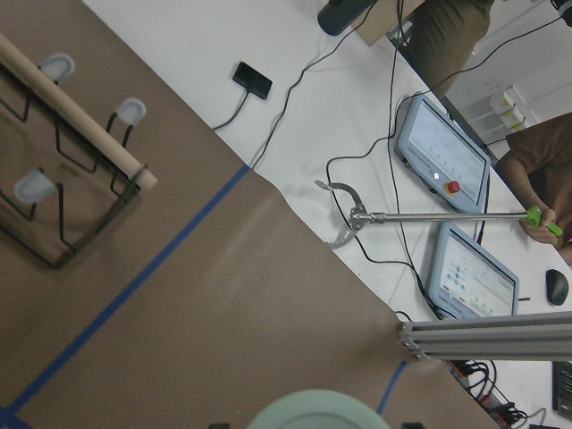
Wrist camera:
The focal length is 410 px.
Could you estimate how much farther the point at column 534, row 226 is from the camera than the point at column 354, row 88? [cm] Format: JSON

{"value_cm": 21.8}

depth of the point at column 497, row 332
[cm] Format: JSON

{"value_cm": 53.2}

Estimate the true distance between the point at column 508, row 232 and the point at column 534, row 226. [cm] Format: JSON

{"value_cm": 8.8}

